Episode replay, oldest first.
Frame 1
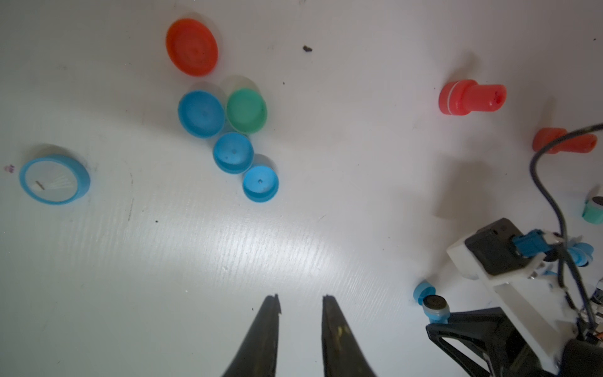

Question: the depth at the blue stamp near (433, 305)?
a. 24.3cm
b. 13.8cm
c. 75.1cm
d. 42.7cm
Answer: a.

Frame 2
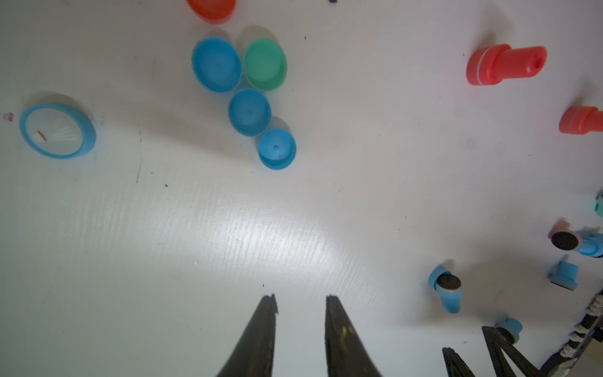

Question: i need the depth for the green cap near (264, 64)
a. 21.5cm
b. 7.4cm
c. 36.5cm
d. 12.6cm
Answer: d.

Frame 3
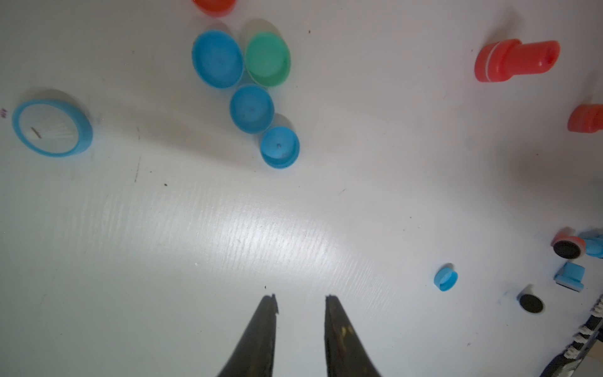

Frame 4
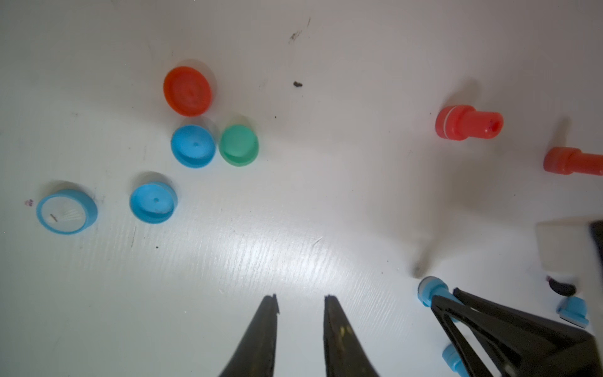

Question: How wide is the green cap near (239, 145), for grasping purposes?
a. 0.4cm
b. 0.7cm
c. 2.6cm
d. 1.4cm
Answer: c.

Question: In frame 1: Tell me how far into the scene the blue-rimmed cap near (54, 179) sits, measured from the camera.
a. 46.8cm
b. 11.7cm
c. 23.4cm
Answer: b.

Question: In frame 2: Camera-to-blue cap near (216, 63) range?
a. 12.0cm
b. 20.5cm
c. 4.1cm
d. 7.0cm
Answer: a.

